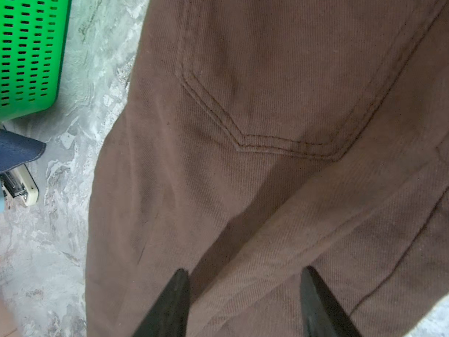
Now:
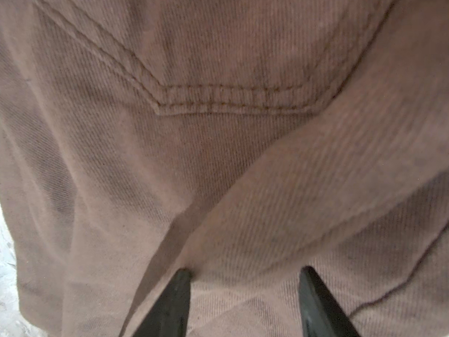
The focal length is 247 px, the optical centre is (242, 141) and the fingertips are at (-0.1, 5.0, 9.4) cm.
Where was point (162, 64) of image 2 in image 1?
[245, 122]
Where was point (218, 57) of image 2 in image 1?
[280, 122]
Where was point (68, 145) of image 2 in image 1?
[181, 163]
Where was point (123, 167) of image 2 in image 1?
[206, 181]
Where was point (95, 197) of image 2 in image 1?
[185, 199]
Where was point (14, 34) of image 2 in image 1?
[164, 98]
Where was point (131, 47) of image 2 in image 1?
[228, 111]
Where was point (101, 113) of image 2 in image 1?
[203, 146]
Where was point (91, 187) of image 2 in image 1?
[185, 192]
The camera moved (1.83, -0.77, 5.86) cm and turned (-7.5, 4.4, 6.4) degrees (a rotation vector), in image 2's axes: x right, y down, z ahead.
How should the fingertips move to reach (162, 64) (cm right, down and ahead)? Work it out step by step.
Match in image 1: (245, 122)
Lens distortion: small
Without the rotation = (245, 122) rotated by (7.5, -4.4, -6.4) degrees = (222, 90)
Shift in x = 222 - 162 = 60 px
Pixels from centre = 222 - 242 = -20 px
Depth = (focal length * move right - pixels from centre * move ahead) / shift = (247 * 1.83 - (-20) * 5.86) / 60 = (452.01 - (-117.2)) / 60 = 569.21 / 60 = 9.5 cm
Right of the camera: about -3.1 cm
Down from the camera: about -2.7 cm
Offset = (right, down, depth) - fingertips = (-3.1, -2.7, 9.5) - (-0.1, 5.0, 9.4) = (-3.0, -7.7, 0.1) cm
Would the fingertips close on that exact spot? no
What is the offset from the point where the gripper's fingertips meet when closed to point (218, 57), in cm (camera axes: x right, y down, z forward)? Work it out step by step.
Match in image 1: (280, 122)
Lens distortion: small
Without the rotation = (280, 122) rotated by (7.5, -4.4, -6.4) degrees = (257, 86)
Shift in x = 257 - 218 = 39 px
Pixels from centre = 257 - 242 = 15 px
Depth = (focal length * move right - pixels from centre * move ahead) / shift = (247 * 1.83 - 15 * 5.86) / 39 = (452.01 - 87.9) / 39 = 364.11 / 39 = 9.3 cm
Right of the camera: about -0.9 cm
Down from the camera: about -3.0 cm
Offset = (right, down, depth) - fingertips = (-0.9, -3.0, 9.3) - (-0.1, 5.0, 9.4) = (-0.8, -8.0, -0.1) cm
Would the fingertips close on that exact spot? no
